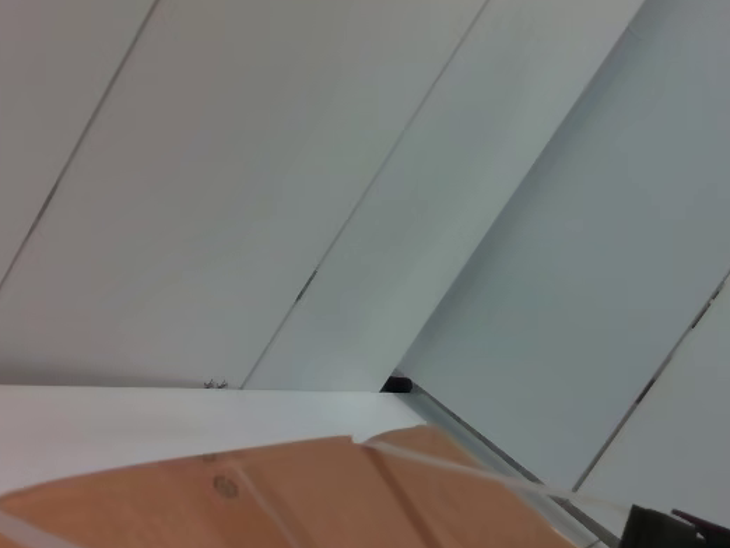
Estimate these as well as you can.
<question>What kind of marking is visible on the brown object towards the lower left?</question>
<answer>A small, dark, round mark</answer>
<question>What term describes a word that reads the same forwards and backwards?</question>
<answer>A palindrome</answer>
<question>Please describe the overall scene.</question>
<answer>The photo shows pale grey panels with narrow, dark seams running diagonally, meeting a second panelled surface on the right. Below them is a white surface, with a brown, cardboard-like object in the foreground. A dark object is partly visible in the lower right corner.</answer>
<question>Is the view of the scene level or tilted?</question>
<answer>Tilted</answer>
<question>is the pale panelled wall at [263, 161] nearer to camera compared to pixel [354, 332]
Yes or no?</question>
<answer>Yes.</answer>
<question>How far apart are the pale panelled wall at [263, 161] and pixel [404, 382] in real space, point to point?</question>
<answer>Roughly 70.5 centimetres.</answer>
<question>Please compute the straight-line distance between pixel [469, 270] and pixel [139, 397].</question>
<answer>Roughly 60.5 centimetres.</answer>
